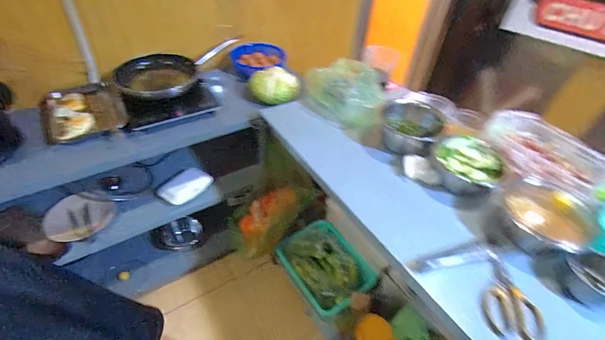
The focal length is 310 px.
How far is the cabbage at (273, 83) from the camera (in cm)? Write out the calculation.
Edges: (246, 85), (300, 85)
Physical size ≈ 20.2 cm
Apparent size = 300 - 246 = 54 px
Depth = focal length * physical size / apparent size = 310 * 20.2 / 54 = 116.0 cm
